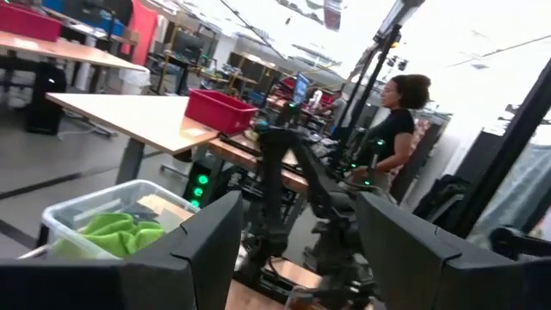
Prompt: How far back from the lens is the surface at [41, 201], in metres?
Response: It's roughly 1.973m from the lens.

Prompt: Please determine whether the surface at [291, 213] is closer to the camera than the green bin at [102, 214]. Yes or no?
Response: No

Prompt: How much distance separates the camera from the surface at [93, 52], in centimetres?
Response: 323.9cm.

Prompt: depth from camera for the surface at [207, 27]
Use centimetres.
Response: Looks like 536.7cm.

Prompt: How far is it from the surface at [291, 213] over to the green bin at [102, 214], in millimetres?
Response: Approximately 1560mm.

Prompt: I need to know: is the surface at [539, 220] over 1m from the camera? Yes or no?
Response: Yes

